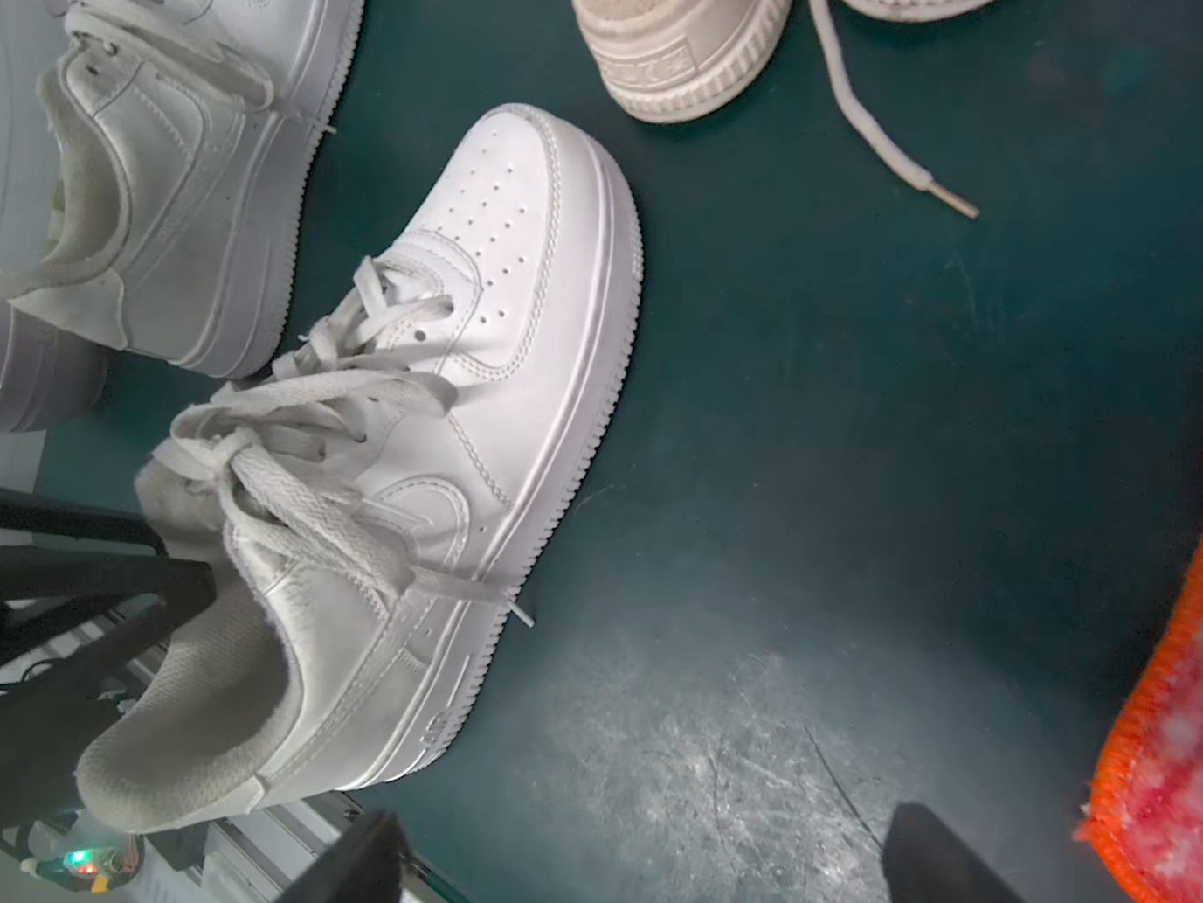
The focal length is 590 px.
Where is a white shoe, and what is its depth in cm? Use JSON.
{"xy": [375, 480], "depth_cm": 21.1}
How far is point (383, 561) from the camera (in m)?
0.19
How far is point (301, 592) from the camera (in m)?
0.18
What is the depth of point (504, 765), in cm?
26.2
